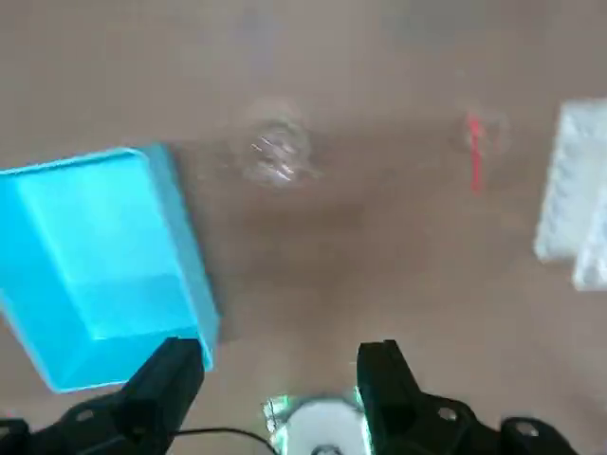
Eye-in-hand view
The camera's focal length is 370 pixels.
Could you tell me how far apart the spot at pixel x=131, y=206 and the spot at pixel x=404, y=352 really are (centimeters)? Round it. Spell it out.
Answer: Fifty-one centimetres.
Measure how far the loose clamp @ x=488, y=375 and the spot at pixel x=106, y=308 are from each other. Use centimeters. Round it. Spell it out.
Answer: Can't see any loose clamp.
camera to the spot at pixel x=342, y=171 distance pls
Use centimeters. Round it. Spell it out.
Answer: Fifty-two centimetres.
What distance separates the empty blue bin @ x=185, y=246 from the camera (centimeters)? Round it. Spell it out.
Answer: Fifty centimetres.
